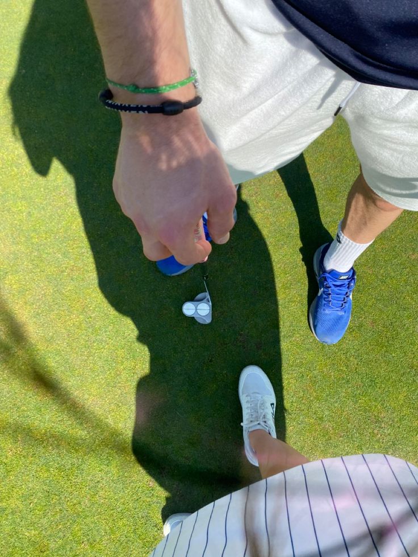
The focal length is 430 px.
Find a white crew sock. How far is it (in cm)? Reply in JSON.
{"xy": [343, 252], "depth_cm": 109.1}
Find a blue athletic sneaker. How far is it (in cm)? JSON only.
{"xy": [330, 300], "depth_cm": 116.4}
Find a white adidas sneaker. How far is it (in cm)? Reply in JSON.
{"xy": [256, 405], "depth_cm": 110.9}
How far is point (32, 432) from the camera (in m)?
1.125
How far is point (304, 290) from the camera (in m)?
1.254
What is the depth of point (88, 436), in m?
1.128
